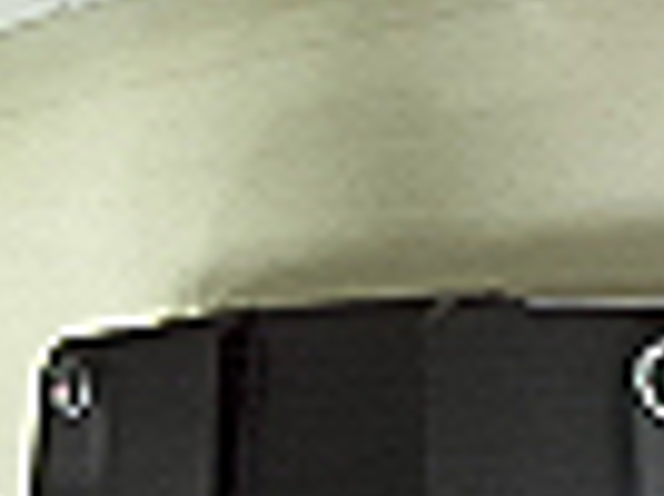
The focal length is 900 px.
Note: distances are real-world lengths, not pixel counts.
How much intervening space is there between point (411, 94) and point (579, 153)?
193mm

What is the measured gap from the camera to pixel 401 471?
29.03 inches

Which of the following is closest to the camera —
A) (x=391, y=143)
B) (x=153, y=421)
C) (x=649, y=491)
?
(x=649, y=491)

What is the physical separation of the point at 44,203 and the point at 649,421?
0.94 meters

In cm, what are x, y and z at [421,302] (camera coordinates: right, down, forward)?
(7.1, 4.4, 77.9)

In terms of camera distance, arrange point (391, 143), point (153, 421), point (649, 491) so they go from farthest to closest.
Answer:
1. point (391, 143)
2. point (153, 421)
3. point (649, 491)

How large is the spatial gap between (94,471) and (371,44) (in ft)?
1.87

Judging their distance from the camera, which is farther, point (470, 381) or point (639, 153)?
point (639, 153)

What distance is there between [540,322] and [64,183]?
2.726ft

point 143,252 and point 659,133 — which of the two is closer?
point 659,133

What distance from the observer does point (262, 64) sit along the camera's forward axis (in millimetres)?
1132

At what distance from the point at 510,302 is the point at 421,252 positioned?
327 mm

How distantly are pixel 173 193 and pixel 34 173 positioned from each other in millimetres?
281

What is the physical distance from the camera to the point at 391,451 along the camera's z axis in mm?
748

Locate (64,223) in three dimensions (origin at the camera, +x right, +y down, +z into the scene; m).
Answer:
(-0.393, -0.036, 1.278)

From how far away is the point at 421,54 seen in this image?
102.9cm

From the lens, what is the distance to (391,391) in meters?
0.76

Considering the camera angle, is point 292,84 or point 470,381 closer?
point 470,381

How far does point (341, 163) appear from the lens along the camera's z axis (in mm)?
1063

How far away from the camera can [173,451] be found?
0.80m

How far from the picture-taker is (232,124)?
1.15m

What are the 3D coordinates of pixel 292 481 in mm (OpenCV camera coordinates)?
(-36, 198, 784)

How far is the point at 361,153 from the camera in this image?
105.4cm
